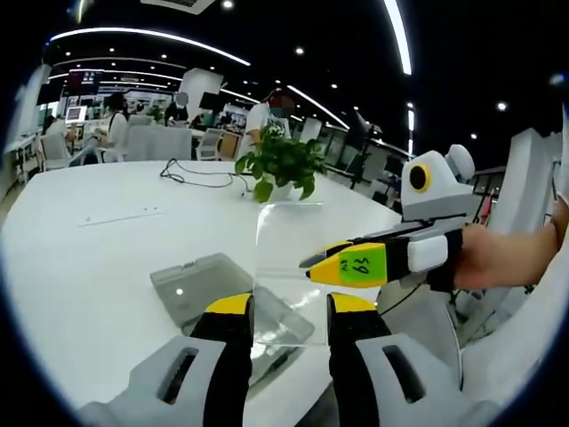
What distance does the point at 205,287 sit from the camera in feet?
0.91

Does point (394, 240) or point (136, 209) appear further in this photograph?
point (136, 209)

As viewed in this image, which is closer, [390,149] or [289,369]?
[289,369]

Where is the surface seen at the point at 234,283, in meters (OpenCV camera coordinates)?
(-0.098, 0.126, 0.309)

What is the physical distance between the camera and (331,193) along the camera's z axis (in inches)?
51.72

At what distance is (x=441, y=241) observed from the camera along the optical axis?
0.10 m

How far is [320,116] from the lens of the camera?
4867mm

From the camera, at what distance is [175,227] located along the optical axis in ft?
1.40

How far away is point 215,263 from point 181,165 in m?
0.79

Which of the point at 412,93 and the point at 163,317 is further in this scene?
the point at 412,93

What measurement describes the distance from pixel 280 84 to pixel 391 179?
408.1 cm

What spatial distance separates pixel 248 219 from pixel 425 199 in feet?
1.72

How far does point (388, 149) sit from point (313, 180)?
5.15 metres

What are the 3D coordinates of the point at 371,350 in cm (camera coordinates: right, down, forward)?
(2.9, 4.9, 4.8)

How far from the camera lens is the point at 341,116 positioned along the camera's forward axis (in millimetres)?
4743

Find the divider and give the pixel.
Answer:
(286, 249)

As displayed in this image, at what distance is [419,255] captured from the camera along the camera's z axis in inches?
3.87

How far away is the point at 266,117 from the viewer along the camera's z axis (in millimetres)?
1425
